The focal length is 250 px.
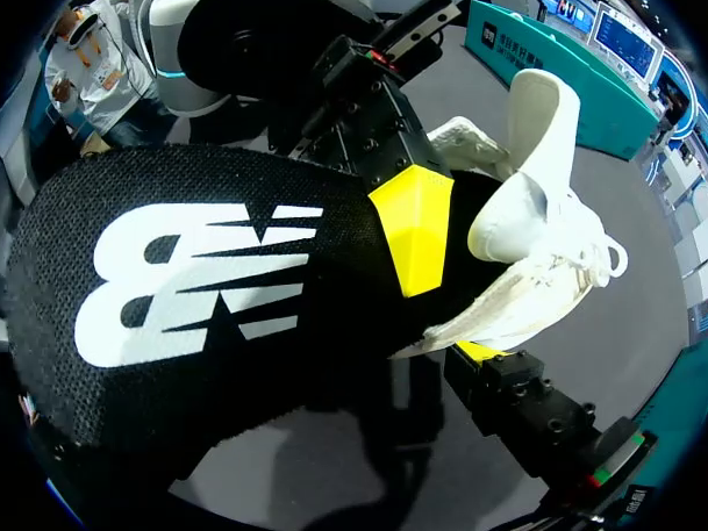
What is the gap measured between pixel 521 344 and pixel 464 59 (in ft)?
1.688

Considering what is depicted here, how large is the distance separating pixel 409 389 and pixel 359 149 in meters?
0.156

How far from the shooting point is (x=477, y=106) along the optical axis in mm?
261

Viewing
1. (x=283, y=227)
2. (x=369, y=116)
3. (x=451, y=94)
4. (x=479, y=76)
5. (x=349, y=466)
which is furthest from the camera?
(x=479, y=76)

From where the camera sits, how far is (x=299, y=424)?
152mm

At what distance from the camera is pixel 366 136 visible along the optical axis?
8.0cm

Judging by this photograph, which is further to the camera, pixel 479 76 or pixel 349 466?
pixel 479 76

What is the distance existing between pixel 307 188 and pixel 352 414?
0.516ft

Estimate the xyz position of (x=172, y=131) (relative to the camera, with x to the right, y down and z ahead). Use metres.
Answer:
(-0.326, -0.233, 0.301)

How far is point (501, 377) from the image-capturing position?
0.062m

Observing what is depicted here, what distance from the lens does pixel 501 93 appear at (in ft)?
0.909

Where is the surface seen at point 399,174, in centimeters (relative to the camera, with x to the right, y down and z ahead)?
(1.3, -2.7, 6.8)

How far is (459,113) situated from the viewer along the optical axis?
0.835 feet

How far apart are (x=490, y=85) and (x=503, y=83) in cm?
5.0

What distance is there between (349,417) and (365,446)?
27 mm

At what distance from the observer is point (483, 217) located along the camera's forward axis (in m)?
0.061

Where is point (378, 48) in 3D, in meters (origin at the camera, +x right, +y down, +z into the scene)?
(0.010, -0.092, 0.074)

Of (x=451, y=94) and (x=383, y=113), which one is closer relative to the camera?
(x=383, y=113)

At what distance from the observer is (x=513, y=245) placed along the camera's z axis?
0.195 ft

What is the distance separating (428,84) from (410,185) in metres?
0.344

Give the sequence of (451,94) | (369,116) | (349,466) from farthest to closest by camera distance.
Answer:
(451,94) → (349,466) → (369,116)

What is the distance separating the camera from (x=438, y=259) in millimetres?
76

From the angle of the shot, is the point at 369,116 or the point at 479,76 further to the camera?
the point at 479,76
